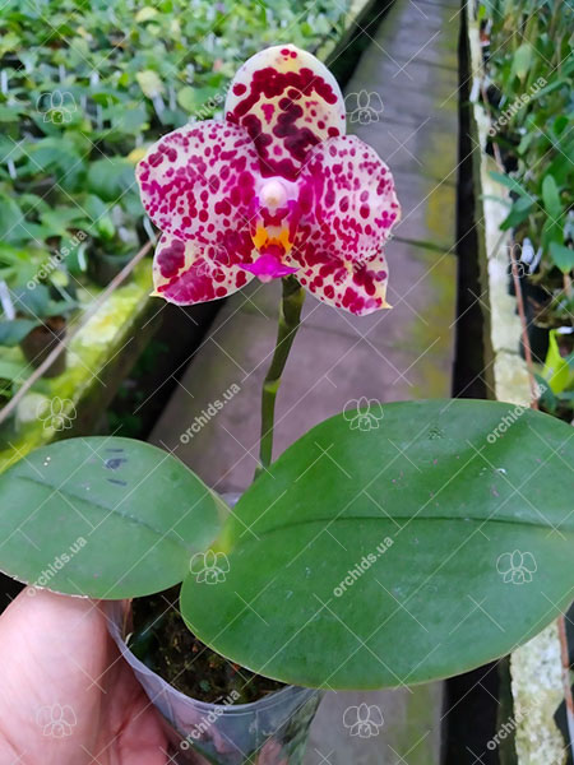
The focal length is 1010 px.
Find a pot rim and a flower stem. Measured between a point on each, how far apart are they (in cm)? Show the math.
Pot rim: at (202, 705), depth ≈ 33.7 cm
Flower stem: at (278, 364), depth ≈ 33.1 cm
Difference in the image plane ≈ 11.7 cm
Depth difference = 33.7 − 33.1 = 0.6 cm
Straight-line distance = √(difference in the image plane² + depth difference²) = √(11.7² + 0.6²) = 11.7 cm
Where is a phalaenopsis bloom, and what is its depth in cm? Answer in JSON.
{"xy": [272, 193], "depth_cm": 31.1}
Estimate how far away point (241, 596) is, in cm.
30.9
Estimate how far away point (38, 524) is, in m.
0.331
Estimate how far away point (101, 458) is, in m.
0.348
